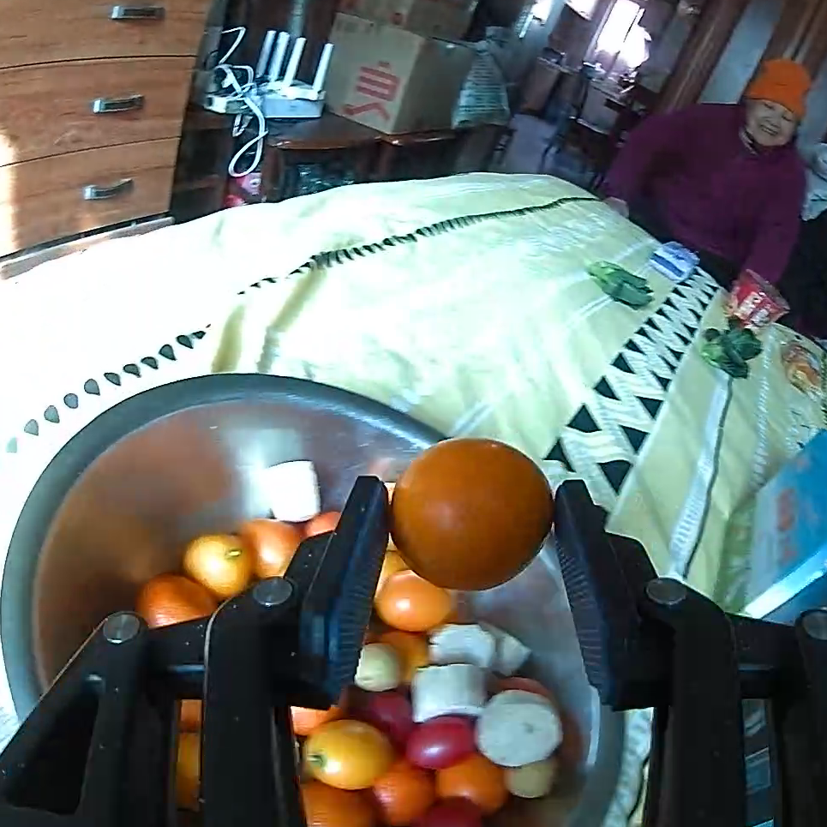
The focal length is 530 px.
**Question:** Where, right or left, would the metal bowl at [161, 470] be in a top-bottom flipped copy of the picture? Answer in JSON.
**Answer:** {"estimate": "left"}

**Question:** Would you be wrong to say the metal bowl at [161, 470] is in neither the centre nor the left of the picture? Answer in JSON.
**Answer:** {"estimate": "yes"}

